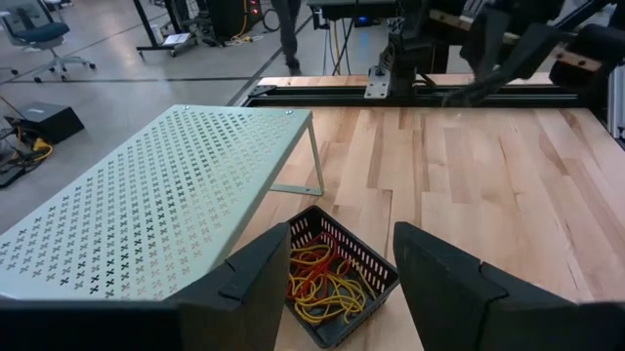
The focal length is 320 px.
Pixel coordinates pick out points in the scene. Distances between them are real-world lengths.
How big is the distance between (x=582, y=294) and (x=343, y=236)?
0.883ft

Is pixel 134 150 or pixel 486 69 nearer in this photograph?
pixel 486 69

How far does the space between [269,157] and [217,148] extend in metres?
0.074

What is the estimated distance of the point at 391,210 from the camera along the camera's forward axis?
1.560 feet

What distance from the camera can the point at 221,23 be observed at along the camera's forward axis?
4.255 m

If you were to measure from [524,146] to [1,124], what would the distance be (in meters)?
4.041

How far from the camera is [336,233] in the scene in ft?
1.330

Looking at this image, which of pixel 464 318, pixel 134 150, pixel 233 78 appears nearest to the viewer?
pixel 464 318

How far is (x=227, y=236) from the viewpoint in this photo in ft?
0.883

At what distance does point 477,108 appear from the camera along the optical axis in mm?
668

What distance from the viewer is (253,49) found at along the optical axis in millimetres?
4039

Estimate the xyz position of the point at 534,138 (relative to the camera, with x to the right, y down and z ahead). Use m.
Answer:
(0.398, -0.072, 0.568)

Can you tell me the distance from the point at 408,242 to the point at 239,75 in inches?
141.50

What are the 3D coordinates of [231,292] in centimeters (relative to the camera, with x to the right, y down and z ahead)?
(-1.6, 2.2, 6.0)

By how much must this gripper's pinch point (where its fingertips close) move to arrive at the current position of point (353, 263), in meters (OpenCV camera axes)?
(0.036, 0.086, 0.280)

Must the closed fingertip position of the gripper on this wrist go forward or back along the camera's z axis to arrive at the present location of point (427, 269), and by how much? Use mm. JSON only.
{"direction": "back", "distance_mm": 28}

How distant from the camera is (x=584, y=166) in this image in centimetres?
49.8

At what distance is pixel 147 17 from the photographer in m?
4.560

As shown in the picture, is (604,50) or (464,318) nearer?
(464,318)

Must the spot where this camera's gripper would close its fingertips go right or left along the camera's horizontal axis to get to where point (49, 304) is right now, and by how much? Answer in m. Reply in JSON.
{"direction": "left", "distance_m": 0.039}

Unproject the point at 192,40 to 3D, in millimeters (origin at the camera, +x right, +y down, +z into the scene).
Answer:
(-1732, -1954, 4445)

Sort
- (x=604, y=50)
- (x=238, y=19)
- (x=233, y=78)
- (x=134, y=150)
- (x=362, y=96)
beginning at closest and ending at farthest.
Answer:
(x=604, y=50) → (x=134, y=150) → (x=362, y=96) → (x=233, y=78) → (x=238, y=19)

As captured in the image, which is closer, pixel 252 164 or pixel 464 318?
pixel 464 318

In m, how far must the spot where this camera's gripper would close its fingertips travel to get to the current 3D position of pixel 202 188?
0.249

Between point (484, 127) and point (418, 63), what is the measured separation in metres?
0.190

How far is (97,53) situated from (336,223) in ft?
18.861

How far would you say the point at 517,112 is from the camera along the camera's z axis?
0.640 meters
